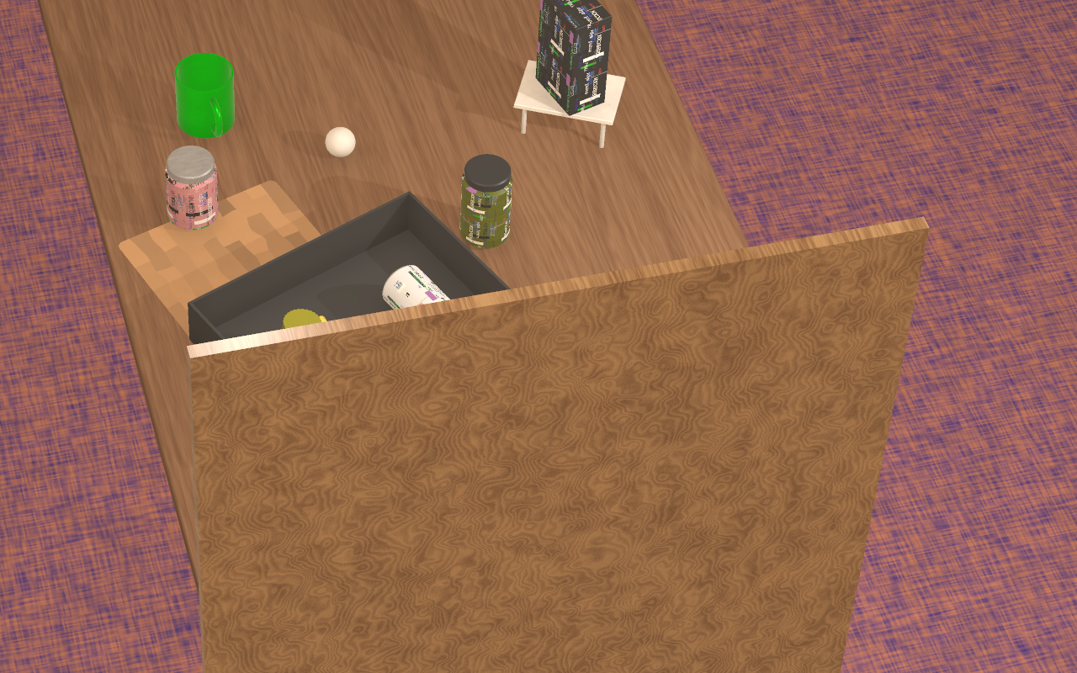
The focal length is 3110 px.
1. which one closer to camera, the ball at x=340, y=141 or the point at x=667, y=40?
the ball at x=340, y=141
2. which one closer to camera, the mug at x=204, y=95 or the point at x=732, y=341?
the point at x=732, y=341
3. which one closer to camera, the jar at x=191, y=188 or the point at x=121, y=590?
the jar at x=191, y=188
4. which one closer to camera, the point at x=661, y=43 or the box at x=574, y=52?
the box at x=574, y=52
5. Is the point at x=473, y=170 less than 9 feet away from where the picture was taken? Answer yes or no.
no
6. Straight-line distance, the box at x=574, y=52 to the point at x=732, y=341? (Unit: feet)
2.6 feet
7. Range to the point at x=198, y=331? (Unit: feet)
14.1 feet
